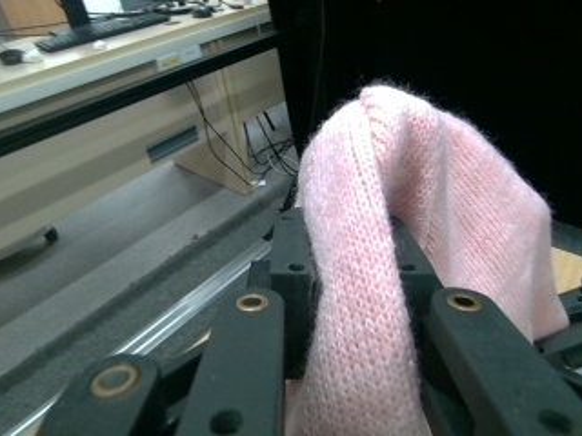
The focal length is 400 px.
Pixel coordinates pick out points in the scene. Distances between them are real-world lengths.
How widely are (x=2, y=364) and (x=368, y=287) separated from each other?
4.834ft

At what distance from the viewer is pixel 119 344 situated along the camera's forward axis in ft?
3.910

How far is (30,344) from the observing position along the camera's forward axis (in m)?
1.231

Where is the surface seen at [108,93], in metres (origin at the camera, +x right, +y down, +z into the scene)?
(-0.411, -0.280, 0.888)

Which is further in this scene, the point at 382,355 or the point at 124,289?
the point at 124,289

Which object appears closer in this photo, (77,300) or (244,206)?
(77,300)

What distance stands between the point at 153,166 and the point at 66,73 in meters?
0.408

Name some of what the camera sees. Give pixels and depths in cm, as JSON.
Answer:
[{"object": "beanie", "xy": [362, 273], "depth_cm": 8.0}]

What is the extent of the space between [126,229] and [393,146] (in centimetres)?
170.8

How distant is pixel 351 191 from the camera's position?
8.8 cm

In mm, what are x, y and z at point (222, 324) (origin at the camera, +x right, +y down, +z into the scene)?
(-11, 18, 66)

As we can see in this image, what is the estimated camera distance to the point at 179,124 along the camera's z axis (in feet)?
4.629

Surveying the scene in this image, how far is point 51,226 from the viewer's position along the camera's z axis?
1.655m

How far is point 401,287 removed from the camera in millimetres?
80

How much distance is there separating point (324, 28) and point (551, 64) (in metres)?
0.655

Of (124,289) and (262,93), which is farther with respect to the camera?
(262,93)

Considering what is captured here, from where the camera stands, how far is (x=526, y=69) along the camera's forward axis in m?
0.983

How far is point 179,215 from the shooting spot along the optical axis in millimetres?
1694
